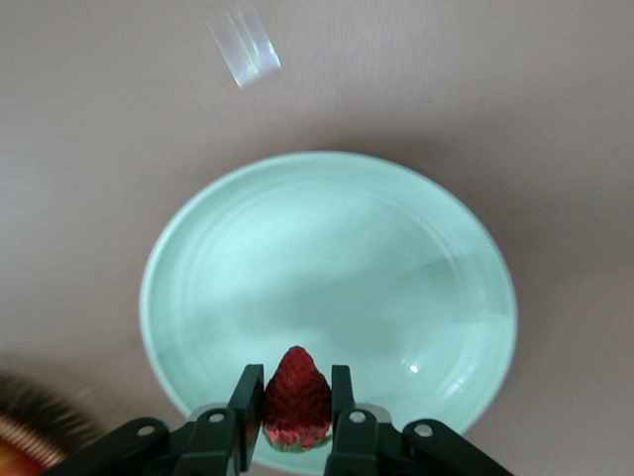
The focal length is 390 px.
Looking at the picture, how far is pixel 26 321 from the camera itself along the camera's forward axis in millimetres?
247

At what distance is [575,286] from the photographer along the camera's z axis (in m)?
0.21

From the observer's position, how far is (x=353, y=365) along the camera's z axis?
23.3 centimetres

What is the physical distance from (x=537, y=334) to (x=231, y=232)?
18.6 centimetres

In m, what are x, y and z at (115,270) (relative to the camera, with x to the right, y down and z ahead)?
(-0.123, 0.017, 0.230)

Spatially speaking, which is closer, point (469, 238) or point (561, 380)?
point (469, 238)

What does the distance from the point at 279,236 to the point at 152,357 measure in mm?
99

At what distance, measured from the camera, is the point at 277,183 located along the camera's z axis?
192mm

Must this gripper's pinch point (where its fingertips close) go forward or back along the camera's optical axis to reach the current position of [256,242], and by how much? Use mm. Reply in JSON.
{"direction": "forward", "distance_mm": 47}

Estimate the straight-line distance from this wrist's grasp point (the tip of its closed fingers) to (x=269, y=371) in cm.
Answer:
7.8

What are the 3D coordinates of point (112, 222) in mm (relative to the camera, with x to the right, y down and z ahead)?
(-119, -11, 219)

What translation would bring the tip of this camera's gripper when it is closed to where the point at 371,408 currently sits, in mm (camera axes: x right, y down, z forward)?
(34, 14, 13)

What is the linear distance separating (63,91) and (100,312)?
0.13 m

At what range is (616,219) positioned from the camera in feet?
0.65

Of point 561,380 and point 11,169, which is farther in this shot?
point 561,380

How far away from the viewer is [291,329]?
0.23 metres

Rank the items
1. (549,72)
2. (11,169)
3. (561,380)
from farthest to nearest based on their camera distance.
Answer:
(561,380) → (11,169) → (549,72)

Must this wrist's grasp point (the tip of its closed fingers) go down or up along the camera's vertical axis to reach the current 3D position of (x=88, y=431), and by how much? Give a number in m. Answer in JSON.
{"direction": "down", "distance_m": 0.075}

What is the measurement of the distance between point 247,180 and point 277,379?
0.09 metres

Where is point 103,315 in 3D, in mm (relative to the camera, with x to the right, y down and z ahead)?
(-137, 47, 241)

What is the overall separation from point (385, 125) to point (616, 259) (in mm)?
144

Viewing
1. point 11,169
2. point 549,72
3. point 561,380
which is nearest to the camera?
point 549,72

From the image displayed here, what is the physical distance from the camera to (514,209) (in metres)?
0.20

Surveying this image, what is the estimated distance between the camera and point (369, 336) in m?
0.23

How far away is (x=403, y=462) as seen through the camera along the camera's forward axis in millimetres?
105

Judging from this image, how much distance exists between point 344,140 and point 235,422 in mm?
138

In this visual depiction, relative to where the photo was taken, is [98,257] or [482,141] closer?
[482,141]
